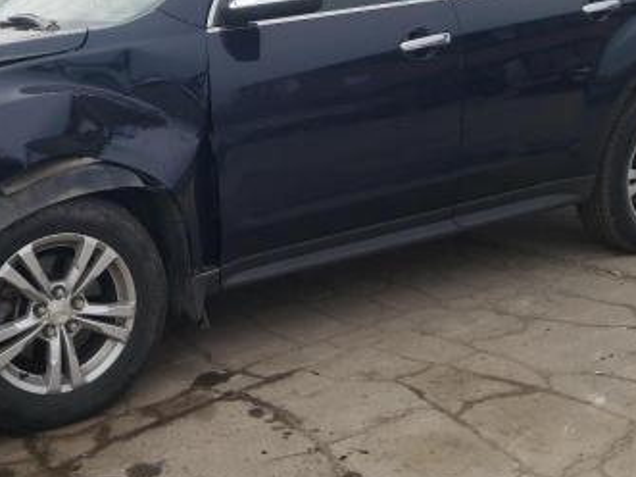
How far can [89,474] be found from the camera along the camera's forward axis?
2.98 meters

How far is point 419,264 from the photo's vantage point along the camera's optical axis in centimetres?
502

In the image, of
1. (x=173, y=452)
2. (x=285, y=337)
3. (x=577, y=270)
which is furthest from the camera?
(x=577, y=270)

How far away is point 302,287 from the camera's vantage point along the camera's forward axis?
15.5ft

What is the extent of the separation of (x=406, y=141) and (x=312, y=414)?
1240 mm

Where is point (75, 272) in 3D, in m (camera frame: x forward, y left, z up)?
(3.15, 0.82, -0.12)

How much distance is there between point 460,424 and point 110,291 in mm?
1297

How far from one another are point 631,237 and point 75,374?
3059mm

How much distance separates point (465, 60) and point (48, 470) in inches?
94.0

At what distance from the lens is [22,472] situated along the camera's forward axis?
2.99 meters

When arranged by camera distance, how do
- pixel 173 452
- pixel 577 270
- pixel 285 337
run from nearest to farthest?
pixel 173 452
pixel 285 337
pixel 577 270

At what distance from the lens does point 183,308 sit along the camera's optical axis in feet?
11.5

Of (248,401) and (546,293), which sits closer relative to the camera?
(248,401)

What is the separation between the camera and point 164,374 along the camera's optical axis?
12.3 feet

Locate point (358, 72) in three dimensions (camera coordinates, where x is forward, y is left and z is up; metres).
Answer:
(3.76, -0.16, 0.66)

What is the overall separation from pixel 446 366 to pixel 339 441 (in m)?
0.76

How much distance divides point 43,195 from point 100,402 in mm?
791

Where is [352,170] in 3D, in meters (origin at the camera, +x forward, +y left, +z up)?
(3.82, -0.14, 0.28)

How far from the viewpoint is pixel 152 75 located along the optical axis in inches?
130

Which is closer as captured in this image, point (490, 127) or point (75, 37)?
point (75, 37)

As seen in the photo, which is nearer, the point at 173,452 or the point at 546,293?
the point at 173,452

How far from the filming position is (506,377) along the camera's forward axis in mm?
3659

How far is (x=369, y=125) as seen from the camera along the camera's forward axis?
3.83 m
